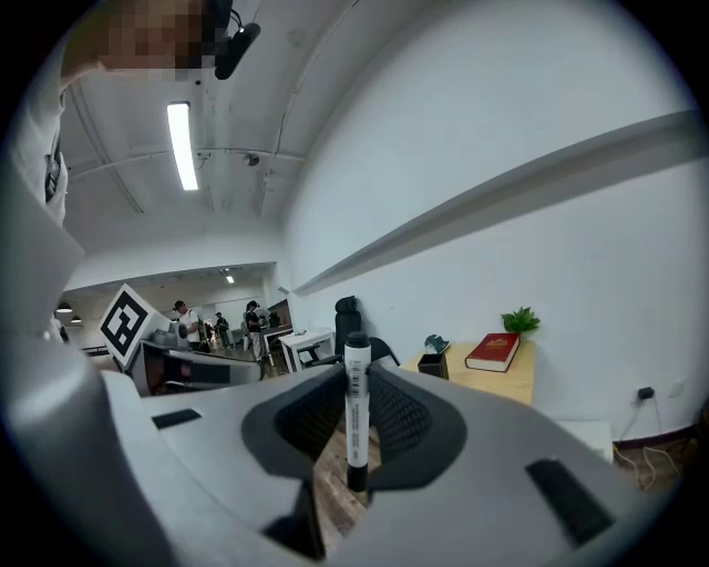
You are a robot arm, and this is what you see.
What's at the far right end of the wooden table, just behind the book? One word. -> Plant
Need depth of the white-barrelled marker at pixel [355, 411] from the camera. -> About 10 cm from the camera.
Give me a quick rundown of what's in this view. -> A gripper with black textured fingers is holding a marker upright in an indoor room with white walls. To the right there's a light wood table with a red book, a green plant and a black holder on it. A few people are standing in the background on the left, near a black-and-white fiducial tag.
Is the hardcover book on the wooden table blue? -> No, it's red.
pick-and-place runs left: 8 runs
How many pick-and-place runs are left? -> 8 runs
